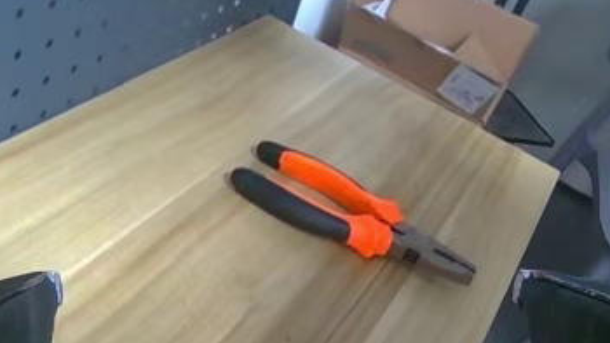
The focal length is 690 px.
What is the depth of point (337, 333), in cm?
36.6
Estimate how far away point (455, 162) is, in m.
0.53
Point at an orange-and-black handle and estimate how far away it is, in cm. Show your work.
Location: (365, 234)
Edge pixels: (228, 177), (391, 245)
Size in the image = √((391 - 228)² + (245 - 177)²) = 177 px
Actual size ≈ 10.7 cm
Depth = focal length × actual size / size in the image = 690 × 10.7 / 177 = 41.7 cm
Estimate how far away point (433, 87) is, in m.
1.15
